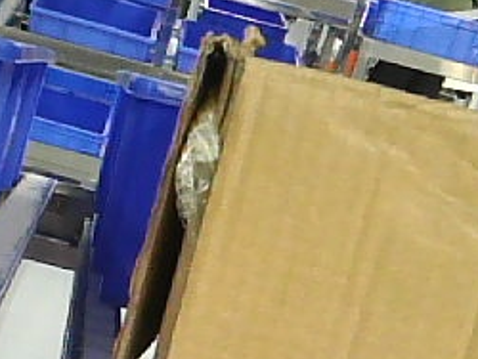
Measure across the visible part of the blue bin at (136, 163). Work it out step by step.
True span: about 16.3 cm
Edge pixels: (109, 302), (153, 80)
Span in pixels = sqrt((153 - 109)^2 + (302 - 80)^2) = 226 px
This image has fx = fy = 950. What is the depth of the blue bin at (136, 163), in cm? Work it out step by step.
Distance from the camera = focal length * true span / span in pixels = 950 * 16.3 / 226 = 68.5 cm
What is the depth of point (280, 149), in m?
0.351
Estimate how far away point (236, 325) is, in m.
0.358
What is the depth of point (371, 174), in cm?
34.9
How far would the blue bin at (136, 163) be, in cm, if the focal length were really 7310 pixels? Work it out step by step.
Distance from the camera = focal length * true span / span in pixels = 7310 * 16.3 / 226 = 527.2 cm
